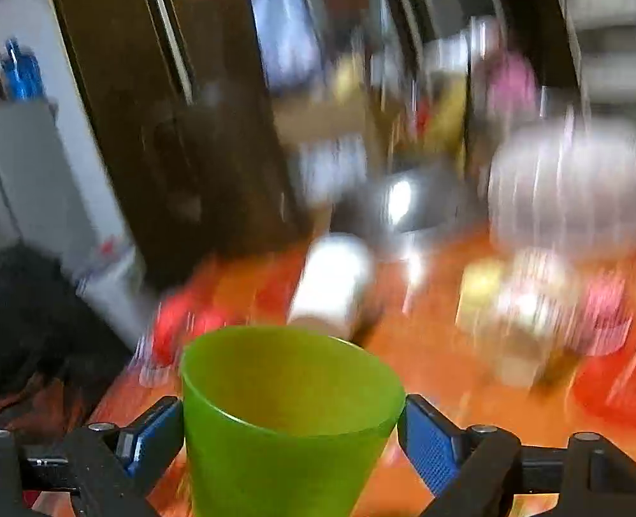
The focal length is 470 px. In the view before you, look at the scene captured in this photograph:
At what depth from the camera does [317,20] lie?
3.590 feet

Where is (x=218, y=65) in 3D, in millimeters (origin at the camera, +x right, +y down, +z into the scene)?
(-256, -513, 1166)

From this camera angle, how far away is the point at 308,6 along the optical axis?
1085 millimetres

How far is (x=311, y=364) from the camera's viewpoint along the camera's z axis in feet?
0.52

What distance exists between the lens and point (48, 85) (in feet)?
5.33

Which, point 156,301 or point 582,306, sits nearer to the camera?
point 582,306

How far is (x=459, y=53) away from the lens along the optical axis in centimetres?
72.2

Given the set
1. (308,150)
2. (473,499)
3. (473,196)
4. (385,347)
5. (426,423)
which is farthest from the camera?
(308,150)

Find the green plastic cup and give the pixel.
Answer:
(285, 428)

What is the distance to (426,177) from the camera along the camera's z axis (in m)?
0.59

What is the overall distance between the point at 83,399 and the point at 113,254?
603 millimetres

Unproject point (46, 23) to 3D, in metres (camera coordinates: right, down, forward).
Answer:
(-1.072, -0.980, 1.523)

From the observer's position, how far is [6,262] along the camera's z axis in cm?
101.6

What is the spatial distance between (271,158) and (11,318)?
80.0cm

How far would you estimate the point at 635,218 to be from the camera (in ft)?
1.30

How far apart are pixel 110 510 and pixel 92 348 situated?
110.2 centimetres

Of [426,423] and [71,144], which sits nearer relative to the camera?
[426,423]

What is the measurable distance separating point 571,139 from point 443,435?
17.87 inches
